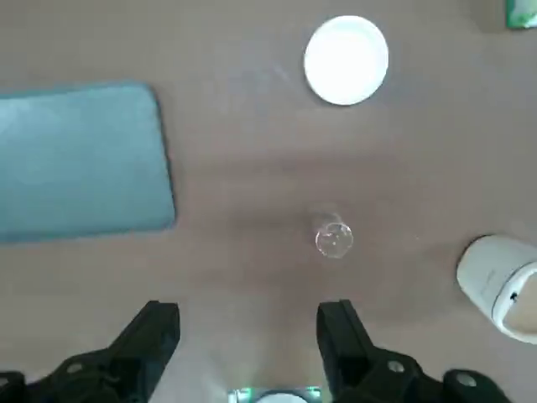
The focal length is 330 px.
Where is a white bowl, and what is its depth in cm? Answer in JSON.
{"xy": [346, 59], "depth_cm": 49.6}
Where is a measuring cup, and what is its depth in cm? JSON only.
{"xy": [333, 240], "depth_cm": 58.9}
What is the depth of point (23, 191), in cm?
54.9
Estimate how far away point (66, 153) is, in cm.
53.1
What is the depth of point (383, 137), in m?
0.539
